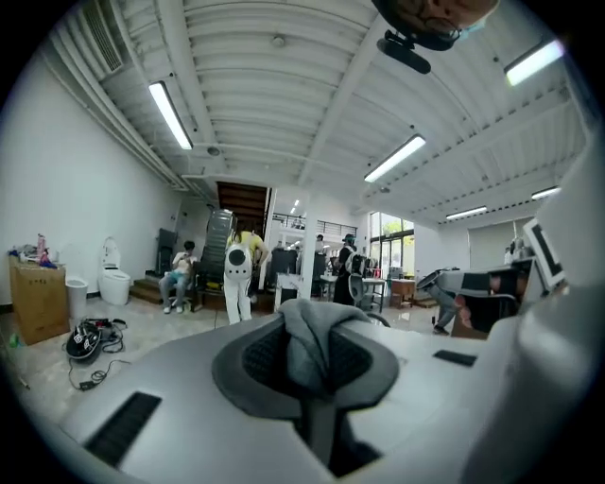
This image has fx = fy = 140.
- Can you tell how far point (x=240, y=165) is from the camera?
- The depth is 2.76 meters.
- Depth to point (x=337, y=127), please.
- That's 1.66 meters.
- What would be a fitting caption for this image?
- Fisheye view of a busy indoor workspace
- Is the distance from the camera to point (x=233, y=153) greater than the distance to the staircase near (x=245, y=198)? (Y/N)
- N.
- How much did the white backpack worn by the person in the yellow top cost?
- The photo can't tell us what the backpack cost.
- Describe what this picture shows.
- A fisheye view of a bright, white-ceilinged workshop or office with several people, a grey cloth draped over a black mesh chair at a pale table in front, and boxes and toilets along the left wall.
